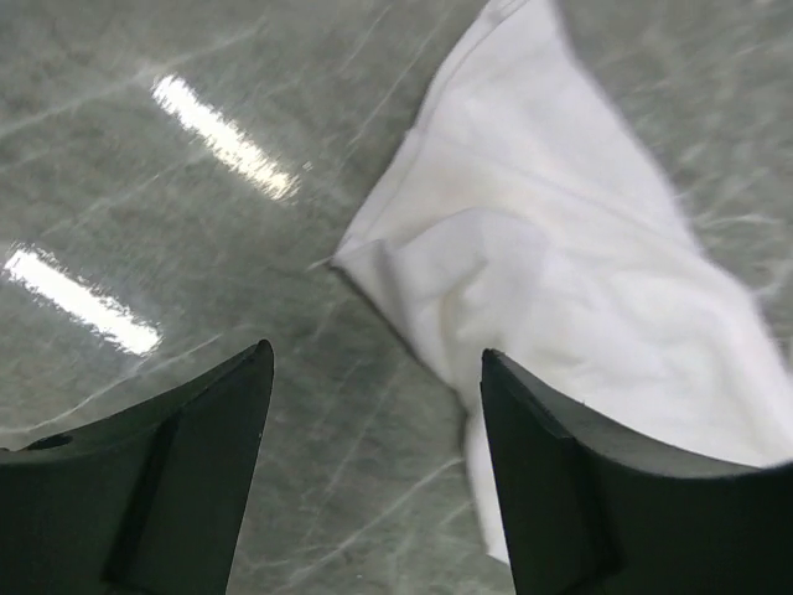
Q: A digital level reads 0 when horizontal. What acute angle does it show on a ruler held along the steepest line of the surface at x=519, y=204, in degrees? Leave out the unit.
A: 0
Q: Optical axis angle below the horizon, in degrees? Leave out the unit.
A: 69
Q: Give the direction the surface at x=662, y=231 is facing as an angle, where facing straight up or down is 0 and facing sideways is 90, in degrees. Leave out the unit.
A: 0
